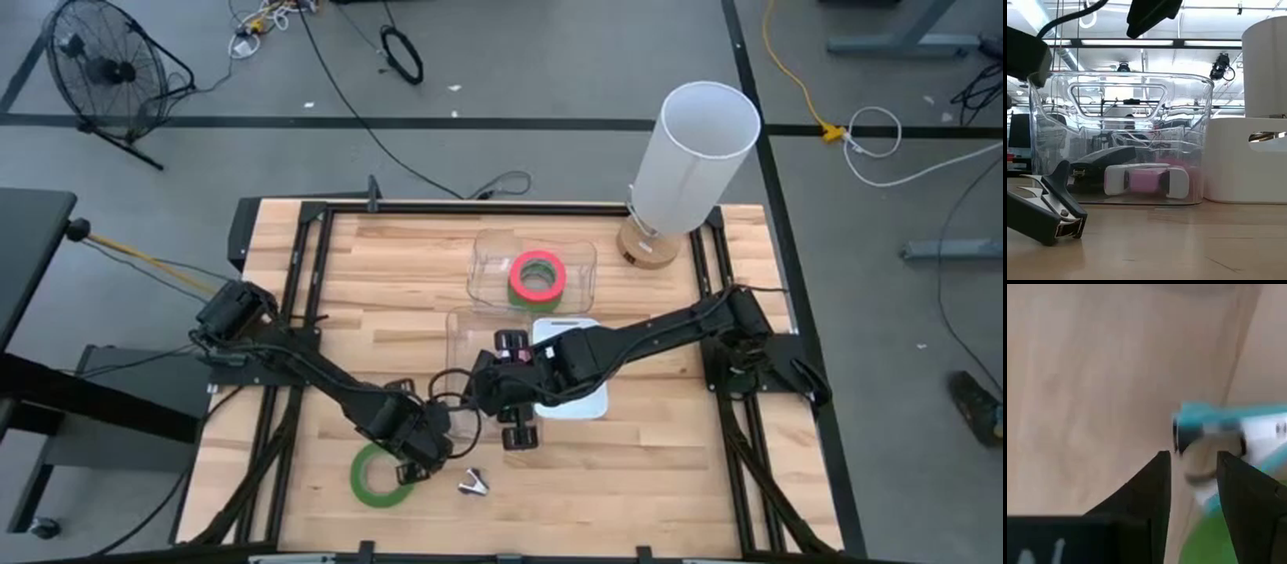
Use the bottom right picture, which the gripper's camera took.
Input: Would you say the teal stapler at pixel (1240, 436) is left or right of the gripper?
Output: Easy: right.
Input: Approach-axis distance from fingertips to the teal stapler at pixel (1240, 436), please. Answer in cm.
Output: Approx. 1.1 cm.
